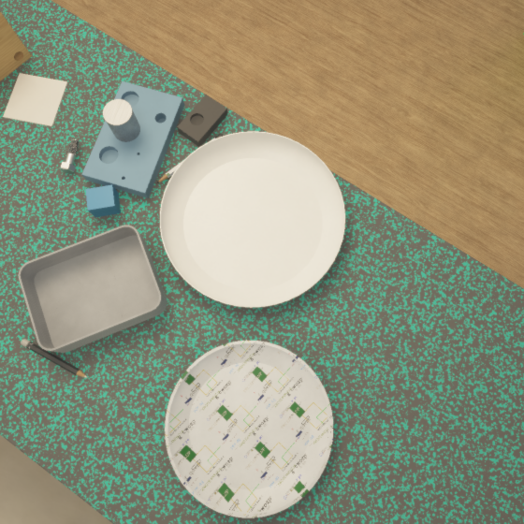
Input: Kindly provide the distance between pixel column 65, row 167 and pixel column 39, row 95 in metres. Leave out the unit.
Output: 0.14
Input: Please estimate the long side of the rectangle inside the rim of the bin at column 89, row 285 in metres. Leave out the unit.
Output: 0.16
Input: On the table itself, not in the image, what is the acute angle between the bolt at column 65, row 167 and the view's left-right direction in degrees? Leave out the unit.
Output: 81
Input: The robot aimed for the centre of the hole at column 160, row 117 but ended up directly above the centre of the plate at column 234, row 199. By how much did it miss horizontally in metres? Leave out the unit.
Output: 0.20
